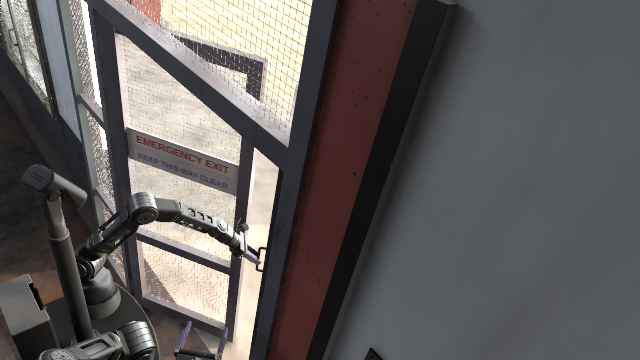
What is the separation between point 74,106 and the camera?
2304 millimetres

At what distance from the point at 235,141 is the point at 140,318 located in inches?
115.38

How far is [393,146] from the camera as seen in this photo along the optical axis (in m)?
0.710

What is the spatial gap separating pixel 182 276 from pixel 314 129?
236.2 centimetres

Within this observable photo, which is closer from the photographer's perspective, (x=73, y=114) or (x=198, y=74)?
(x=198, y=74)

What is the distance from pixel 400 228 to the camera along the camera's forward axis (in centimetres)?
79.7

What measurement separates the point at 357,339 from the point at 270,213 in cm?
261.3

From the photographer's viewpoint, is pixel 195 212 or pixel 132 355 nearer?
pixel 132 355

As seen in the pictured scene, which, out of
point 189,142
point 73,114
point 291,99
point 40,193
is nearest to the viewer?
point 40,193

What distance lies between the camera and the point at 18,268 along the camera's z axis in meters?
2.710

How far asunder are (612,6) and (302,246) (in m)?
0.785

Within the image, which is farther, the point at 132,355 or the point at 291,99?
the point at 291,99

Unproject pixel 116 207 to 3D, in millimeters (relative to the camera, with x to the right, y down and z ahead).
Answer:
(-1082, 146, 2223)

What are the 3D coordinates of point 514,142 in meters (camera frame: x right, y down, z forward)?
(0.273, -0.053, 0.588)

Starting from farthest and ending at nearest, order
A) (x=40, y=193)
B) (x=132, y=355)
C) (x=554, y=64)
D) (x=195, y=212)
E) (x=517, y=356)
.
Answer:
1. (x=195, y=212)
2. (x=132, y=355)
3. (x=40, y=193)
4. (x=517, y=356)
5. (x=554, y=64)

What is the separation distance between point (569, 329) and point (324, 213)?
1.672 feet

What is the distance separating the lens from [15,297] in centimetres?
119.1

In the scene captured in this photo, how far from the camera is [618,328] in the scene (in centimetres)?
56.1

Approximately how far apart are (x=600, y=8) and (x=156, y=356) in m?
1.555

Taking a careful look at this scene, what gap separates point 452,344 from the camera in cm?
78.9

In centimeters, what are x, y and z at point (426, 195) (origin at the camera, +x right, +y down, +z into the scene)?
(18.5, 2.7, 72.8)

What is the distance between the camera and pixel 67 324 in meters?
1.490

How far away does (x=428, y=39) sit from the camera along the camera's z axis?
0.603 meters
